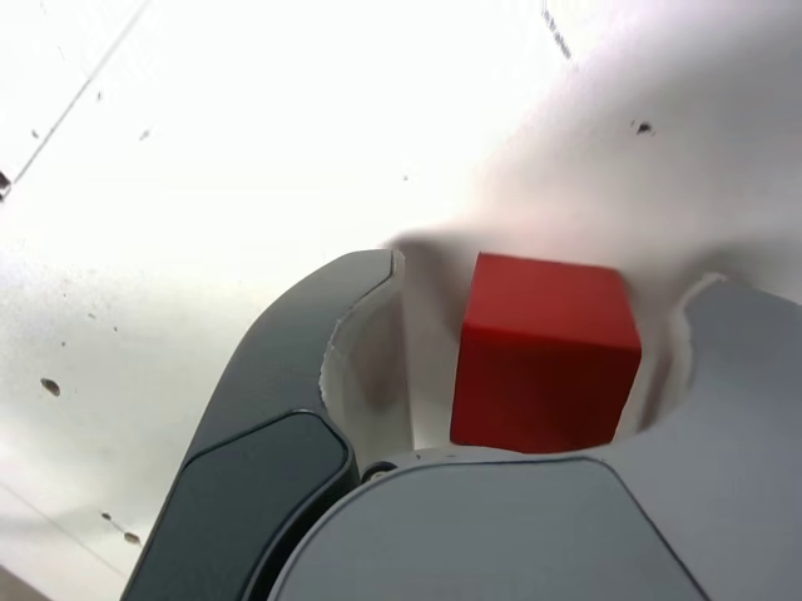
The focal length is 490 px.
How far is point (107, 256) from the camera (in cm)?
18.1
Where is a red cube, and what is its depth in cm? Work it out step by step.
Position in the image: (545, 351)
Edges: (460, 347), (637, 368)
Size in the image = √((637 − 460)² + (368 − 347)²) = 178 px
Physical size ≈ 4.0 cm
Depth = focal length × physical size / size in the image = 490 × 4.0 / 178 = 11.0 cm
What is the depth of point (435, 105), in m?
0.128
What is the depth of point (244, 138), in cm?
14.5
